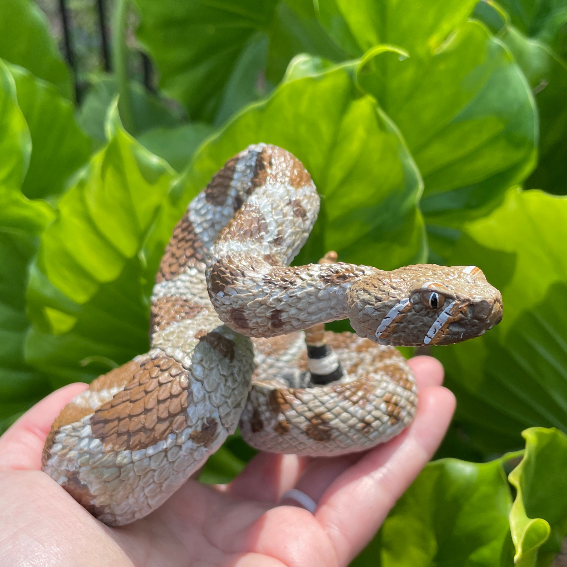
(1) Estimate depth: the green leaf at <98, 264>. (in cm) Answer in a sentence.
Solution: From where the picture was taken, the green leaf at <98, 264> is about 52.2 centimeters away.
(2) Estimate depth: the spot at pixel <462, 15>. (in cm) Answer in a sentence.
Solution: From where the picture was taken, the spot at pixel <462, 15> is about 50.1 centimeters away.
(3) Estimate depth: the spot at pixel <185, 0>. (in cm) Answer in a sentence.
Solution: From where the picture was taken, the spot at pixel <185, 0> is about 65.6 centimeters away.
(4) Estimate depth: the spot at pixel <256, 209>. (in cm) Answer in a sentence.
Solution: From where the picture was taken, the spot at pixel <256, 209> is about 41.2 centimeters away.
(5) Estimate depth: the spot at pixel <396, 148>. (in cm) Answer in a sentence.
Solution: From where the picture was taken, the spot at pixel <396, 148> is about 47.2 centimeters away.
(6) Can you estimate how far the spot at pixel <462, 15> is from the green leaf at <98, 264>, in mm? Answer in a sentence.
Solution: Measured in 3D, the distance from the green leaf at <98, 264> to the spot at pixel <462, 15> is 276 millimeters.
